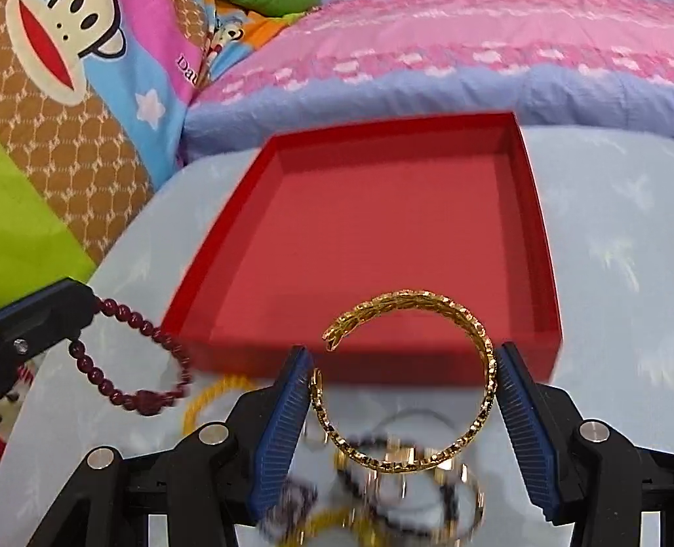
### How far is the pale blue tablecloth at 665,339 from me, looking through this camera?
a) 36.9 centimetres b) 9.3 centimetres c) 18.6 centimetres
c

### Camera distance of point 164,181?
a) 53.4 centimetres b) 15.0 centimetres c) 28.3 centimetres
a

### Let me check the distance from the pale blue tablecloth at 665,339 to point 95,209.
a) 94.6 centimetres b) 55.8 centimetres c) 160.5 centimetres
b

